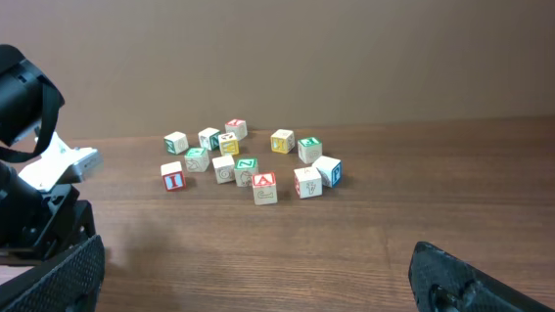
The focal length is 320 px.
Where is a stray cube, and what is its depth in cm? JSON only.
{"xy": [309, 186], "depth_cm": 41.6}
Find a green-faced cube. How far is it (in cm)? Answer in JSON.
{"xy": [246, 166], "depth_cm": 45.9}
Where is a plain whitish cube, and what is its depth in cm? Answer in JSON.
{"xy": [222, 161], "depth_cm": 48.1}
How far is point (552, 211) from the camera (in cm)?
35.1
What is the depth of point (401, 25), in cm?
52.6
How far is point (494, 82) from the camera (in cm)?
54.6
